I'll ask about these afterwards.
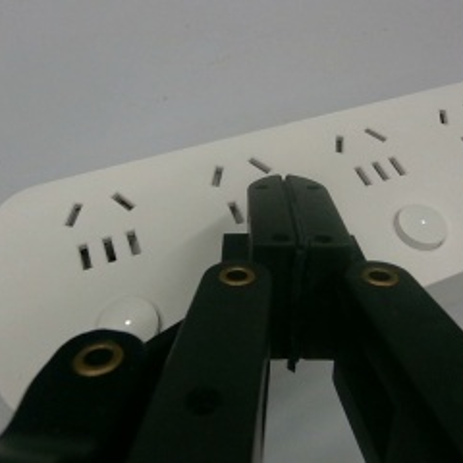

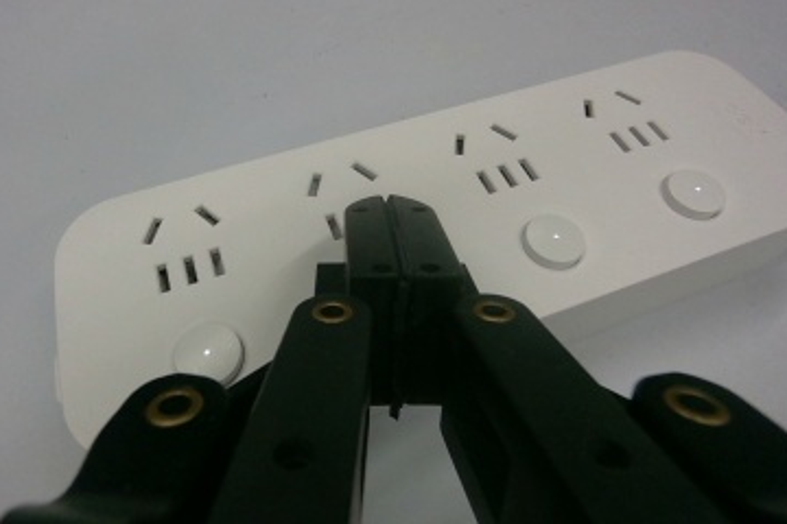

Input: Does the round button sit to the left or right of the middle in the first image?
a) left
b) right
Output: b)
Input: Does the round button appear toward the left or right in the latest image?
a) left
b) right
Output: b)
